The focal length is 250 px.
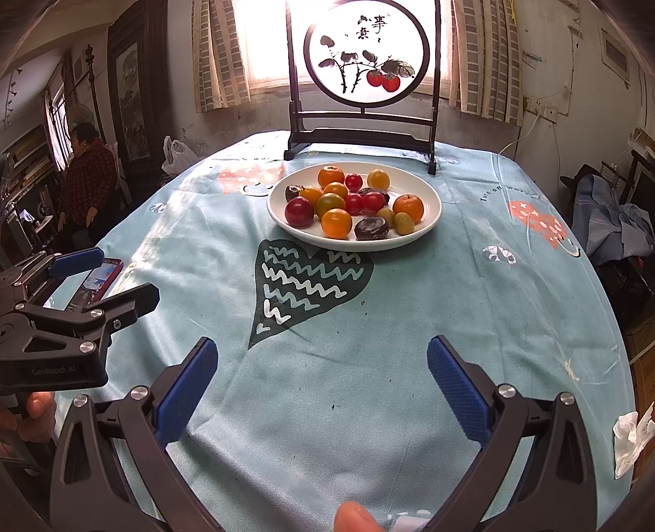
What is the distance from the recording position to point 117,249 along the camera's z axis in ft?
1.134

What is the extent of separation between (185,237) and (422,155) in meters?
0.603

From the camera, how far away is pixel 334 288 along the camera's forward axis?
27.0 centimetres

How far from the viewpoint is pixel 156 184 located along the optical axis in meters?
1.384

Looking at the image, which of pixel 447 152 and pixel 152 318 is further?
pixel 447 152

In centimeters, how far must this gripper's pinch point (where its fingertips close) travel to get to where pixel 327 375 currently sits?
8.8

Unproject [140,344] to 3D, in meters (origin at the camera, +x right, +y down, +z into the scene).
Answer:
(-0.204, 0.086, 0.215)

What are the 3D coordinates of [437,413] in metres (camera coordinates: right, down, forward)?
(0.089, 0.116, 0.160)

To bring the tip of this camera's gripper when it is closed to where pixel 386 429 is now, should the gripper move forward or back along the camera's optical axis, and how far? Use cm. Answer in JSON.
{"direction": "forward", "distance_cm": 2.8}

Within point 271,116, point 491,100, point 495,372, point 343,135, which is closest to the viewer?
point 495,372

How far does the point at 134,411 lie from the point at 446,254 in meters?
0.331

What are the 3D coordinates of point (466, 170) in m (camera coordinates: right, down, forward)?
(0.339, -0.231, 0.500)

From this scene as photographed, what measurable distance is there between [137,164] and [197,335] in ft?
5.994

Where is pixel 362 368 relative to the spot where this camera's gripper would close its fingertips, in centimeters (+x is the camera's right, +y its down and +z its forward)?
(3.2, 5.0, 7.1)

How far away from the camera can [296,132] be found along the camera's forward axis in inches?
22.82

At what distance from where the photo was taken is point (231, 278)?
288 mm

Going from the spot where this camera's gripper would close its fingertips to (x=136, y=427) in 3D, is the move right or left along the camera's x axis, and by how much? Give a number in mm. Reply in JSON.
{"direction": "left", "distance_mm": 51}

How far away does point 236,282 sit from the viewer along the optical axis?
0.283 metres

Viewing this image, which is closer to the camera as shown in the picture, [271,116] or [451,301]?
[451,301]

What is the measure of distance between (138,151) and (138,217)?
4.793ft

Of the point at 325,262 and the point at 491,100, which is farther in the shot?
the point at 491,100

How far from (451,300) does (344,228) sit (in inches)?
5.88

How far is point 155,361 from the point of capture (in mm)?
202

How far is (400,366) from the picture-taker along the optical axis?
19.8 centimetres

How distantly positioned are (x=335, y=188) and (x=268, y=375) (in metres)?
0.271

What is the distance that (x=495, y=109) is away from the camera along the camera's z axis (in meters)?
0.691

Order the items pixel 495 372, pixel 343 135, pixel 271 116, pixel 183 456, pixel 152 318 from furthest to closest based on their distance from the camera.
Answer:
1. pixel 271 116
2. pixel 343 135
3. pixel 152 318
4. pixel 495 372
5. pixel 183 456
